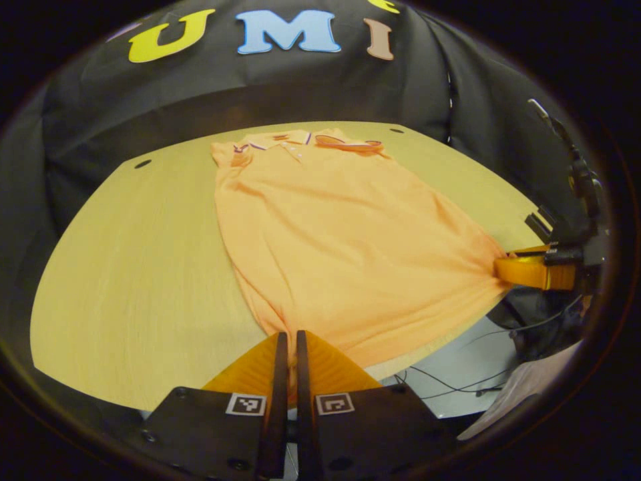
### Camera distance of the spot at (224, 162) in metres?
The scene depth at the spot at (224, 162) is 0.367 m.

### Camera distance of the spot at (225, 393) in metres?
The scene depth at the spot at (225, 393) is 0.058 m.

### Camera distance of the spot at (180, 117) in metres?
The scene depth at the spot at (180, 117) is 0.513 m.

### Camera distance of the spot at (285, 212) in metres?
The scene depth at the spot at (285, 212) is 0.246 m.

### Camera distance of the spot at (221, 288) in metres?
The scene depth at the spot at (221, 288) is 0.169 m.

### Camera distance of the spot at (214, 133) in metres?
The scene depth at the spot at (214, 133) is 0.613 m.

